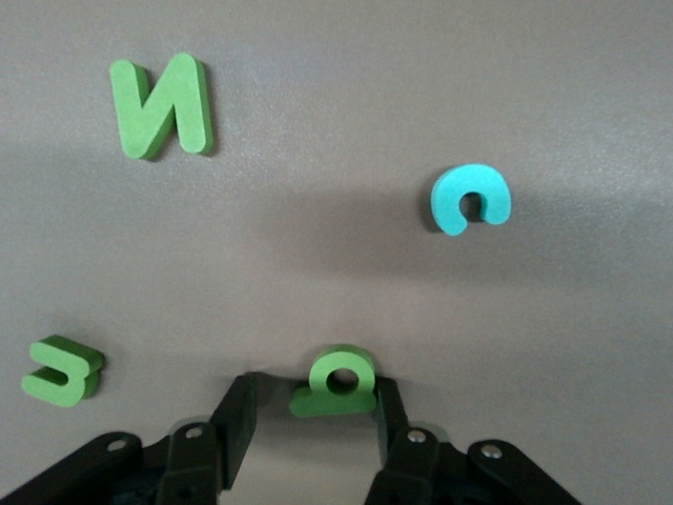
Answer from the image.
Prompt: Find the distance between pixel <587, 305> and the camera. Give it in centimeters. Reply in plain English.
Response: Its depth is about 14.5 cm.

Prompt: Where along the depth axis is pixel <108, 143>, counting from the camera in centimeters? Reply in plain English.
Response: Around 14.3 cm.

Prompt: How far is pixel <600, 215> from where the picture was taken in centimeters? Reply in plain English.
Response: The camera is 13.9 cm from pixel <600, 215>.

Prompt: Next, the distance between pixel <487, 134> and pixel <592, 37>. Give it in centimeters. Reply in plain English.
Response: They're about 4.3 cm apart.

